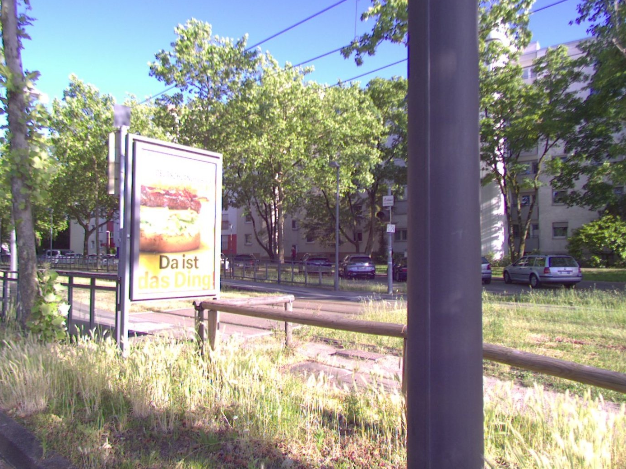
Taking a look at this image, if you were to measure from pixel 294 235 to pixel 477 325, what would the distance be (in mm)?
45452

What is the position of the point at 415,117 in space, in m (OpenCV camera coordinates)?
(0.47, -0.53, 2.14)

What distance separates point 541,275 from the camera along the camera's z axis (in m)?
20.2

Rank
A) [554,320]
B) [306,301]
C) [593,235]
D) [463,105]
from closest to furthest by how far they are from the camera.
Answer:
[463,105]
[554,320]
[306,301]
[593,235]

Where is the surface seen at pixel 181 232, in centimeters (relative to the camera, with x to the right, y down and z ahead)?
(-171, -2, 571)

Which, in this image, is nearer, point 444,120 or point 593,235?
point 444,120

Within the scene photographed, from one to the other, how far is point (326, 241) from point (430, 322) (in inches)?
1489

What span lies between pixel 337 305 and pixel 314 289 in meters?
4.84

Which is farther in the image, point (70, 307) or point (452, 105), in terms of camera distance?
point (70, 307)

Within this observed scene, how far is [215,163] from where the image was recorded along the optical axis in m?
6.19

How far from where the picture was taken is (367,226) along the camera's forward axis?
43186 millimetres

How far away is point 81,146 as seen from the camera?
91.8ft

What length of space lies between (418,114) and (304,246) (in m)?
51.2

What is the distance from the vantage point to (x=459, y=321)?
8.55 m

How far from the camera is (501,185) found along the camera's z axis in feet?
108

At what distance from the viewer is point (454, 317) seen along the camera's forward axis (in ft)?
32.2

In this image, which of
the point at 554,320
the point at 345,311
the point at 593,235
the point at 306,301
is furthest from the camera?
the point at 593,235

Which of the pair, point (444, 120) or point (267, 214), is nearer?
point (444, 120)

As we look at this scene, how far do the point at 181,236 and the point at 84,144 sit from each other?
26.6m

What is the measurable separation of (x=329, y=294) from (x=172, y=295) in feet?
34.2

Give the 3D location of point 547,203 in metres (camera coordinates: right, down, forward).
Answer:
(19.87, -2.54, 40.10)

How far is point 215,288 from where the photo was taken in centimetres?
607

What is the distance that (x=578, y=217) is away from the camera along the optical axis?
3882cm
